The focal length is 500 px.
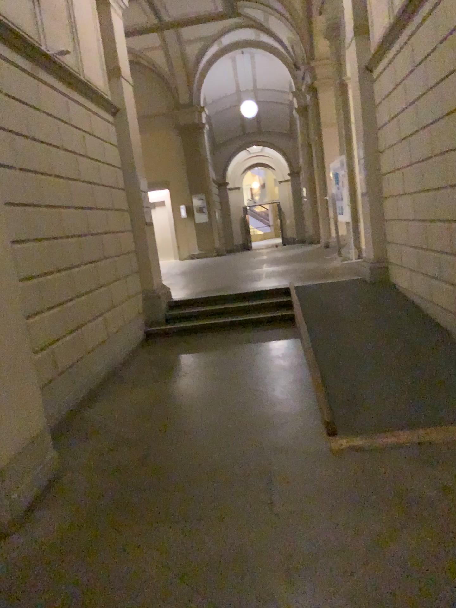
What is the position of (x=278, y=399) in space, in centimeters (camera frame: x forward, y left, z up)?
(390, -39, -79)

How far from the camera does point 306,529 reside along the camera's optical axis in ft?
7.40

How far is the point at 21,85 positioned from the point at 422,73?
3379 millimetres

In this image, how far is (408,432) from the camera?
3031 mm

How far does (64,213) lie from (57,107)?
1.01 meters

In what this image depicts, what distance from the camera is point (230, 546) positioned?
2215 mm

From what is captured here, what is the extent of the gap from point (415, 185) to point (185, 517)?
12.5 ft

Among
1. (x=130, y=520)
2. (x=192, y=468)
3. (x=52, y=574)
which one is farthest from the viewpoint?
(x=192, y=468)

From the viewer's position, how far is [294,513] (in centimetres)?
239

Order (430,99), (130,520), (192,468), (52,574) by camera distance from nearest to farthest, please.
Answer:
(52,574), (130,520), (192,468), (430,99)

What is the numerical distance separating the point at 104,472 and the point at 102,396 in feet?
4.98

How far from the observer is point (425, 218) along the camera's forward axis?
4.73m

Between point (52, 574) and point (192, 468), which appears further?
point (192, 468)

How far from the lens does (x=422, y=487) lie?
2.48 metres

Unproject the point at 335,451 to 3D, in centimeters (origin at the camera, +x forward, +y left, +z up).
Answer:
(295, -63, -90)

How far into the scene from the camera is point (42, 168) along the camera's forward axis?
4.19 meters

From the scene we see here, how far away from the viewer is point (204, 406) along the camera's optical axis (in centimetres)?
395

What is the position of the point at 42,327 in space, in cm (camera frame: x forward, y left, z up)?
(395, 145, -24)

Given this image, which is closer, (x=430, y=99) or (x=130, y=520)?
(x=130, y=520)

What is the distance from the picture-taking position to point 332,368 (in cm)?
411

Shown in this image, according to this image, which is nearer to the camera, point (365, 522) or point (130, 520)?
point (365, 522)

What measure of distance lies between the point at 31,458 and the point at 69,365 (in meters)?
1.57

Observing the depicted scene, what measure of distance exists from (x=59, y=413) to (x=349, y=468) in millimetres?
2295
